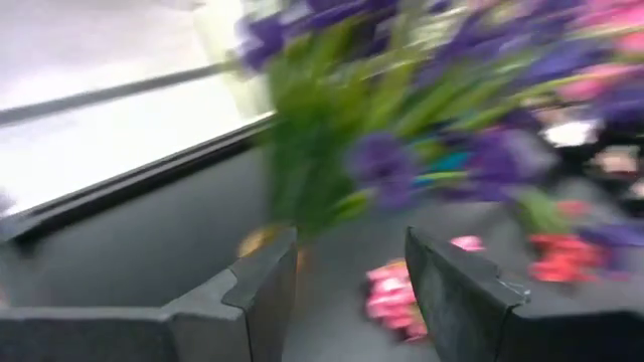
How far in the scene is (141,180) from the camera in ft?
1.211

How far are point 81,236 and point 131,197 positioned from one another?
0.060 m

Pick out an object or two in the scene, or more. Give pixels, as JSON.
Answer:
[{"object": "purple flowers", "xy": [423, 111]}]

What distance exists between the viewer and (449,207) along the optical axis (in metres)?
0.480

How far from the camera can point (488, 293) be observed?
63 millimetres

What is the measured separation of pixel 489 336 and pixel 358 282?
0.326 meters

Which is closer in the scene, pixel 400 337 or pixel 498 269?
pixel 498 269

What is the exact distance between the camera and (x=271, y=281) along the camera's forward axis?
0.072 metres

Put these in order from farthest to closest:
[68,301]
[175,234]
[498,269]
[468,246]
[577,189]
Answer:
[577,189], [468,246], [175,234], [68,301], [498,269]

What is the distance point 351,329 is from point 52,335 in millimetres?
344

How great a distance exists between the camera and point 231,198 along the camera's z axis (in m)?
0.393

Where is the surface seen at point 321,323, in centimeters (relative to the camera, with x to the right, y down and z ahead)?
(-0.4, 14.5, 33.9)

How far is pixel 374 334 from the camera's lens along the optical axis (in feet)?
1.137

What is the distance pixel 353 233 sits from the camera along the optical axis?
41.0cm

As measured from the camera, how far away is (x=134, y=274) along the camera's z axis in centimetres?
31.8

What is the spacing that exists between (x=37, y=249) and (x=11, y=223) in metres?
0.032

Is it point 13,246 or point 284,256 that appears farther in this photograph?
point 13,246

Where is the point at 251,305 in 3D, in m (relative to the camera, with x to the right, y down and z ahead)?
(-0.014, 0.022, 0.060)
